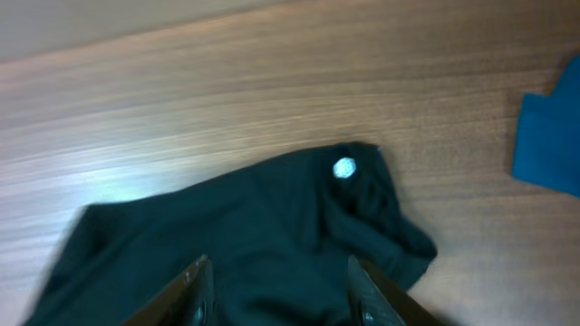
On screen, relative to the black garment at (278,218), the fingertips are lower.
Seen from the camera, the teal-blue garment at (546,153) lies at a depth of 26 cm.
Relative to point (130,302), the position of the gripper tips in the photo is higher.
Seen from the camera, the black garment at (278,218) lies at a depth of 28 cm.
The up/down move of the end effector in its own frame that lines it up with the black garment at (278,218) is 9 cm down.
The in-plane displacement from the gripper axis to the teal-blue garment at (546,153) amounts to 23 cm to the right and 3 cm down.
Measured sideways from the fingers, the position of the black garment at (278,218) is 1 cm to the left.
